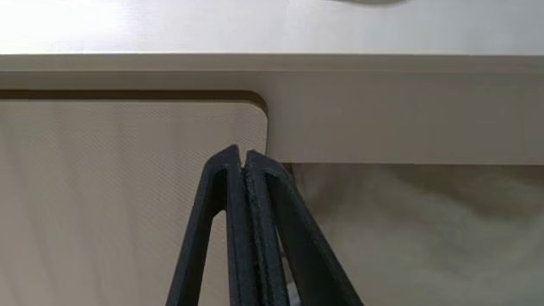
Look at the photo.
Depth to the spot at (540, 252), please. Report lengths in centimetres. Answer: 72.9 centimetres.
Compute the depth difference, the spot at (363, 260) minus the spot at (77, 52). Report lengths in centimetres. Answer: 34.0 centimetres.
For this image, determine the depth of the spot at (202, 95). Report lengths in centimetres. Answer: 41.3 centimetres.
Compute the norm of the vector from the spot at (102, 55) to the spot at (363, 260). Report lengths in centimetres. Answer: 46.0 centimetres.
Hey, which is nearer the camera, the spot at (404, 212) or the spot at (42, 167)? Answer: The spot at (42, 167).
